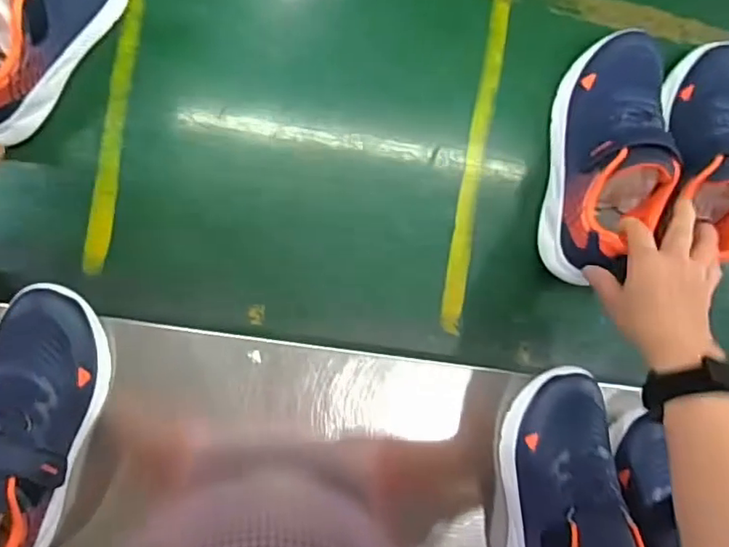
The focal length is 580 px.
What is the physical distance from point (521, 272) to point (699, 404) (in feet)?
0.815

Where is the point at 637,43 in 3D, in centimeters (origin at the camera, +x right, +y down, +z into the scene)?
(26.7, -22.3, 59.5)

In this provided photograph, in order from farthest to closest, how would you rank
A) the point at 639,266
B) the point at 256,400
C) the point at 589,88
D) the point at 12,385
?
1. the point at 589,88
2. the point at 256,400
3. the point at 639,266
4. the point at 12,385

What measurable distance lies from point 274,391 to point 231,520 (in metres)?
0.138

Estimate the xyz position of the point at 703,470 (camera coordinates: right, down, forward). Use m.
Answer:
(0.224, 0.131, 0.386)

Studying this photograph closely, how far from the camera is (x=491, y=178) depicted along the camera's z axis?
633mm

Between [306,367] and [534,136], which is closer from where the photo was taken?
[306,367]

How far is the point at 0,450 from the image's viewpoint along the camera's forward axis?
0.415 m

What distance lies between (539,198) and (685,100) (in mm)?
175

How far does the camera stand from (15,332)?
44.5 cm

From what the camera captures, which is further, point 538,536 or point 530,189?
point 530,189

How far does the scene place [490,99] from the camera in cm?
60.5

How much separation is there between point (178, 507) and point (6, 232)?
297 millimetres

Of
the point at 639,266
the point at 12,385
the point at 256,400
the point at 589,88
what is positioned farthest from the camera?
the point at 589,88

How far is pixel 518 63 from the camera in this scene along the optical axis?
24.45 inches

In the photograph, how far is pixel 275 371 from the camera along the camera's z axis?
21.14 inches

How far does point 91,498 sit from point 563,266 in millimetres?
502

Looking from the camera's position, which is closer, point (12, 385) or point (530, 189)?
point (12, 385)

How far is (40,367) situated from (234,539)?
0.246 metres

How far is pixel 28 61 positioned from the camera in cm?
47.0

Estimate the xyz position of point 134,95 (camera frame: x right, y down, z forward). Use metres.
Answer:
(-0.219, -0.168, 0.554)

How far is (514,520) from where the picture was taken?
55.3cm

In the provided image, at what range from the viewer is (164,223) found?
56.1cm
